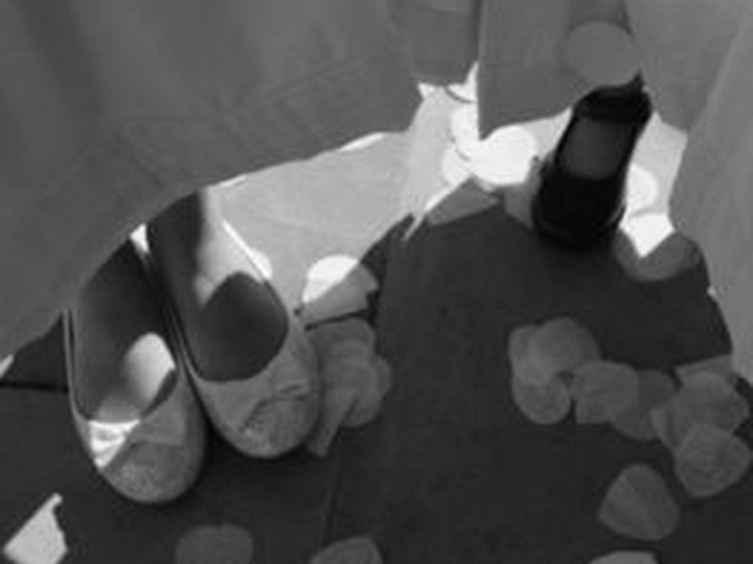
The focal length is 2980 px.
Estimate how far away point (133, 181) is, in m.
1.775
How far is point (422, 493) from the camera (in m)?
1.957
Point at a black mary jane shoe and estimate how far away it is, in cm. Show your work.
Pixel: (588, 196)
Endpoints: (559, 247), (628, 90)
Span in the image = sqrt((628 - 559)^2 + (247 - 90)^2) = 171 px
Actual span: about 11.9 cm
Distance = focal length * actual span / span in the image = 2980 * 11.9 / 171 = 207.4 cm
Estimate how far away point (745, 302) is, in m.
1.695
